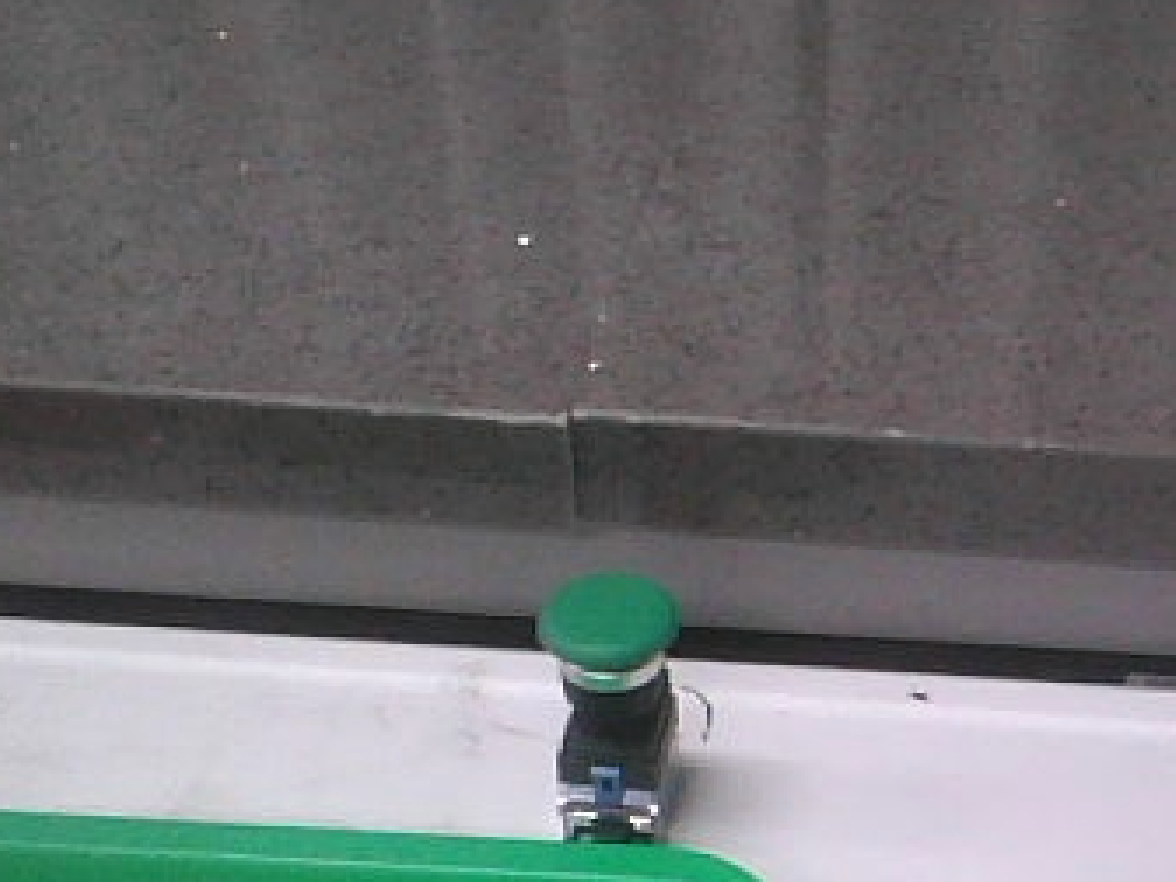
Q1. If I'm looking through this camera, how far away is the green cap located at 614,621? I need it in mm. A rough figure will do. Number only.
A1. 467

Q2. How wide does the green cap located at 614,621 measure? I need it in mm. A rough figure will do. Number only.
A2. 37

